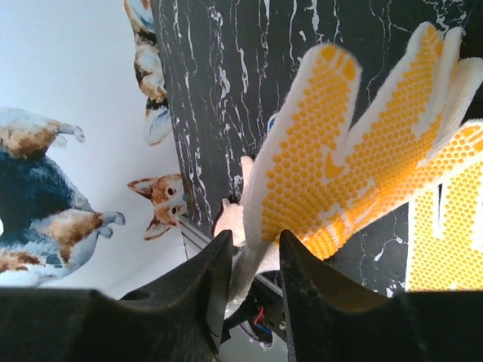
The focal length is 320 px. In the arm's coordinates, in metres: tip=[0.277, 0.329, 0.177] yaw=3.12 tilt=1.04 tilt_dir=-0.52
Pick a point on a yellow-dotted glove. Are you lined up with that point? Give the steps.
Yellow-dotted glove: pixel (465, 235)
Spot straight below the gripper: (437, 171)
Offset right in the image ≈ 0.030 m
Offset up in the image ≈ -0.038 m
Image right, in the arm's axes = (cos(yaw), sin(yaw)) = (cos(3.12), sin(3.12)) = (-1.000, 0.022)
Image up, in the arm's axes = (-sin(yaw), cos(yaw)) = (-0.022, -1.000)
Move = offset right × image right + offset up × image up = 0.030 × (-1.000, 0.022) + (-0.038) × (-0.022, -1.000) = (-0.029, 0.039) m
Goal = tip + move = (0.277, 0.329) + (-0.029, 0.039) = (0.248, 0.368) m
Distance to move = √((-0.029)² + 0.039²) = 0.049 m
Lined up (within 0.02 m)? 0.049 ≥ 0.02, so no
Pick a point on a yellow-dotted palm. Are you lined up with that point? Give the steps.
Yellow-dotted palm: pixel (325, 178)
Spot straight below the gripper: (437, 171)
Offset right in the image ≈ 0.010 m, ignoring height (the point only appears left of the landing spot because of the viewpoint)
Offset up in the image ≈ 0.025 m, ignoring height (the point only appears below the landing spot because of the viewpoint)
Image right, in the arm's axes = (cos(yaw), sin(yaw)) = (cos(3.12), sin(3.12)) = (-1.000, 0.022)
Image up, in the arm's axes = (-sin(yaw), cos(yaw)) = (-0.022, -1.000)
Move = offset right × image right + offset up × image up = 0.010 × (-1.000, 0.022) + 0.025 × (-0.022, -1.000) = (-0.011, -0.025) m
Goal = tip + move = (0.277, 0.329) + (-0.011, -0.025) = (0.266, 0.304) m
Distance to move = √((-0.011)² + (-0.025)²) = 0.027 m
Lined up (within 0.02 m)? 0.027 ≥ 0.02, so no
